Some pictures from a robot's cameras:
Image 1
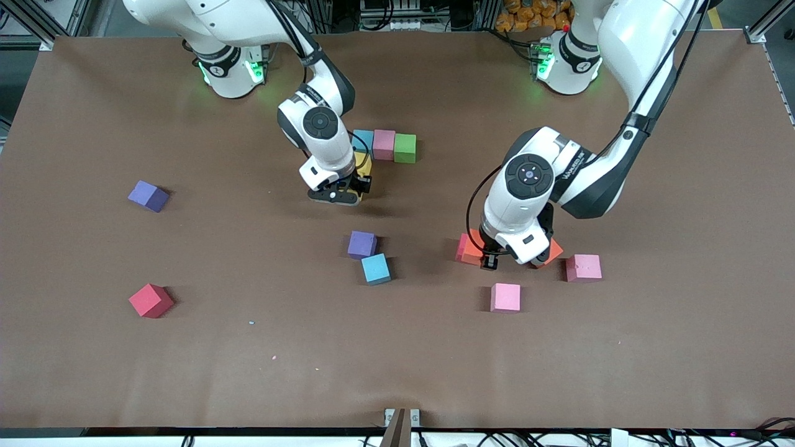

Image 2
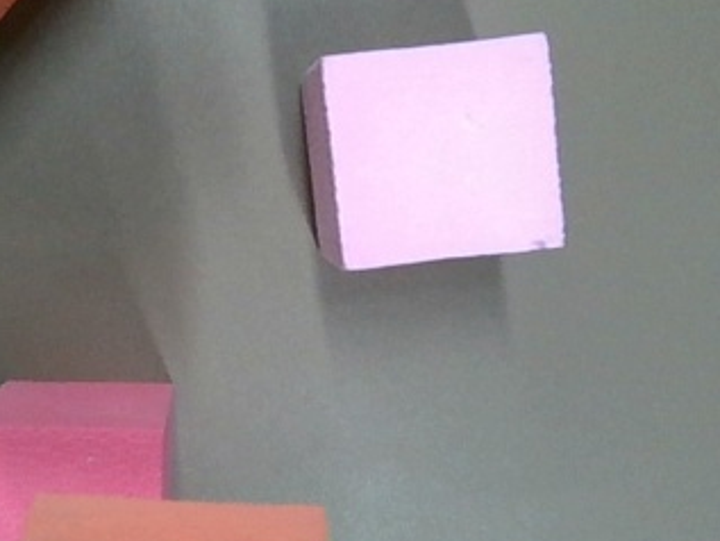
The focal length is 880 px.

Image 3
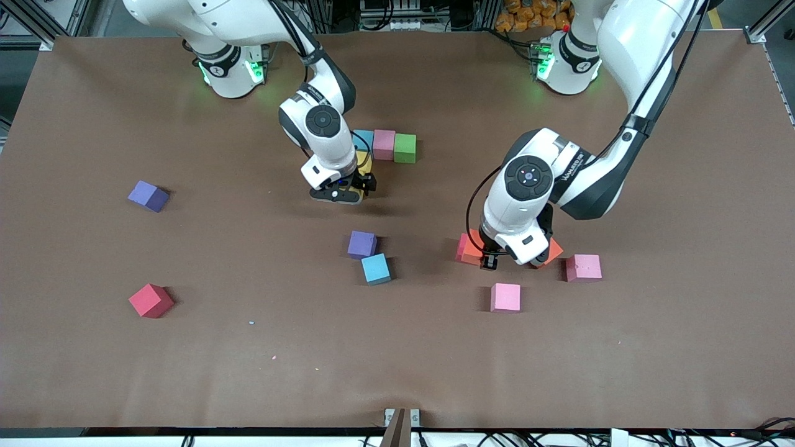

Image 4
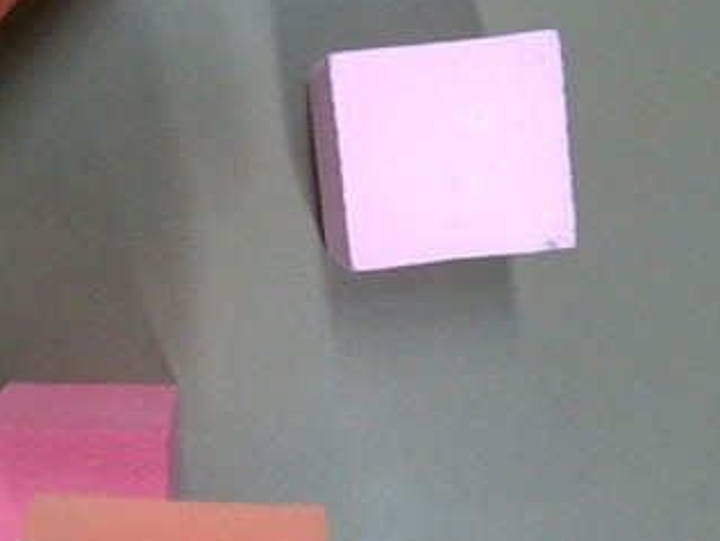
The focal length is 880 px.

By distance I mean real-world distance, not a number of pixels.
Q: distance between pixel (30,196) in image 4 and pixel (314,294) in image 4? I'd say 10.2 cm.
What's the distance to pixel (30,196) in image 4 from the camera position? Looks like 28.5 cm.
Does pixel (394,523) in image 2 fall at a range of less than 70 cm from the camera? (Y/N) Y.
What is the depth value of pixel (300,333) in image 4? Pixel (300,333) in image 4 sits about 30.6 cm away.
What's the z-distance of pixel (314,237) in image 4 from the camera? Approximately 30.3 cm.
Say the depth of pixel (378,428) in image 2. That's 31.8 cm.
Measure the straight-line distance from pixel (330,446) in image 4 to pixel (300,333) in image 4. 4.2 cm
